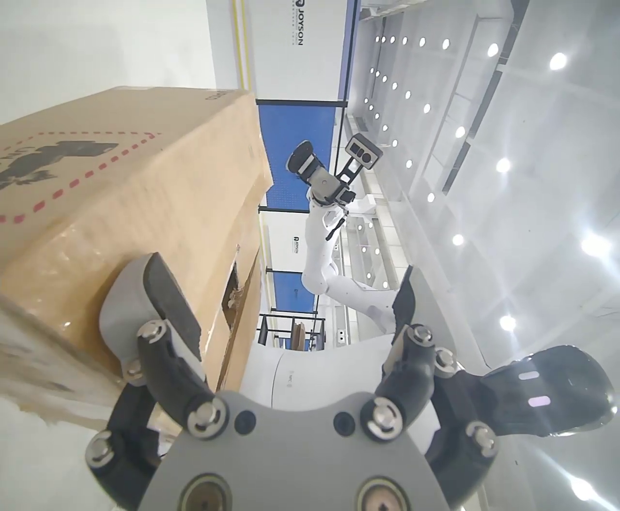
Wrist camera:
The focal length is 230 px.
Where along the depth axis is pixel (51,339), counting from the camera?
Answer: Maybe 66 millimetres.
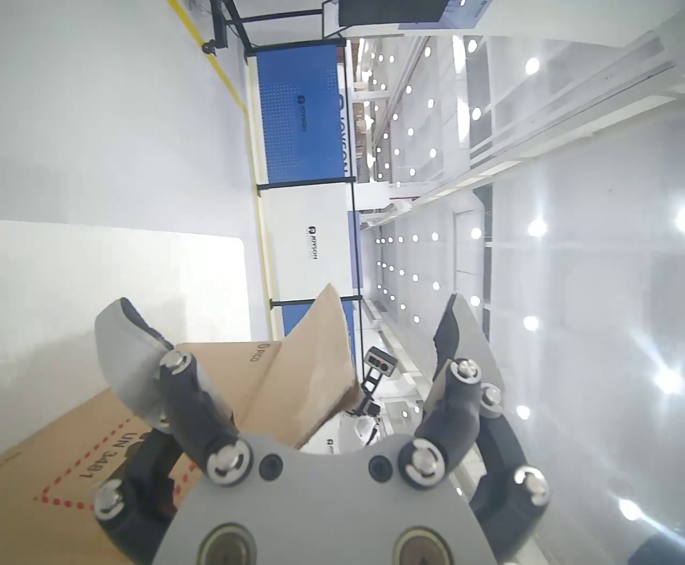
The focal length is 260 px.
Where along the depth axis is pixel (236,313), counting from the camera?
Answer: Maybe 648 millimetres.
